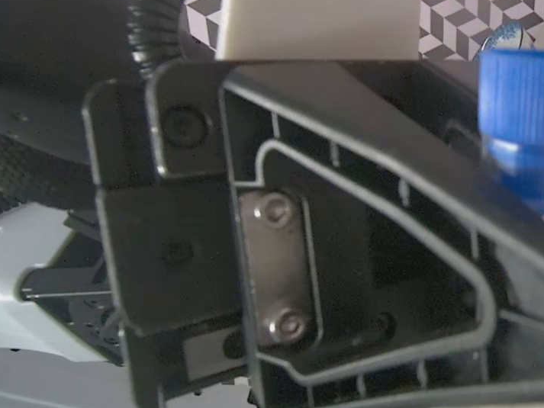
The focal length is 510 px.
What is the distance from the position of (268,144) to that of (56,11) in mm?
103

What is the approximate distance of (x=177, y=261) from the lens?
4.74 inches

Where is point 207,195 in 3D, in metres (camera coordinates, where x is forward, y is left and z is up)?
(0.119, 0.011, 0.002)

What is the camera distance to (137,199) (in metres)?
0.118

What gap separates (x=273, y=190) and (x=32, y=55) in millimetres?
102

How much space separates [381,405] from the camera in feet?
0.290

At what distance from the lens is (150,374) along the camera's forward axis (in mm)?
128

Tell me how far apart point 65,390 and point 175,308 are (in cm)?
29.6

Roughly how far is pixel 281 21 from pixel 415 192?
0.205ft

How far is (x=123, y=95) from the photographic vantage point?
0.121 metres

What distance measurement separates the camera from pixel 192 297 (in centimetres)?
12.2

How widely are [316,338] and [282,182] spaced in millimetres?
30

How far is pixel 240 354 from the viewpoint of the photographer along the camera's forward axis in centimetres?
13.0

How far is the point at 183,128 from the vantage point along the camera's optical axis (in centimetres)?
11.5

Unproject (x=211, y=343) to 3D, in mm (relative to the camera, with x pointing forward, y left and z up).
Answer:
(129, 11, -29)

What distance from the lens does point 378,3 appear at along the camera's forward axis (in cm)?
12.5

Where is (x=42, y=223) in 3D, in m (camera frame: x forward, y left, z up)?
(0.282, 0.092, -0.007)
